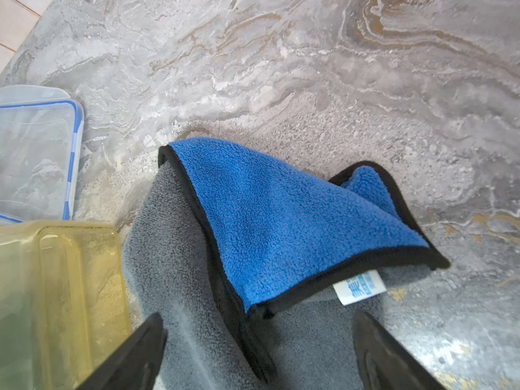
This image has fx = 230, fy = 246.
Distance from the claw tips to the grey fleece cloth located at x=206, y=373 is estimated at 3 in.
